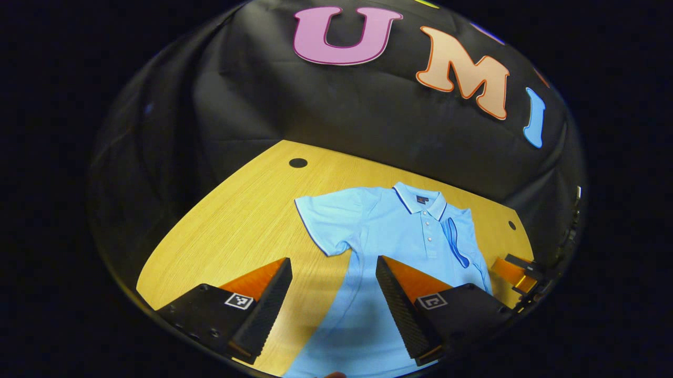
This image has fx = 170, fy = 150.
sensor-to-pixel [460, 132] distance (inches):
14
est. distance pixel [427, 128] to pixel [359, 256] (inches):
17
lens-to-pixel [359, 256] distance (inches):
10
pixel [322, 131] camera depth (inches):
19
pixel [264, 212]/pixel [318, 279] farther from lens:
pixel [264, 212]
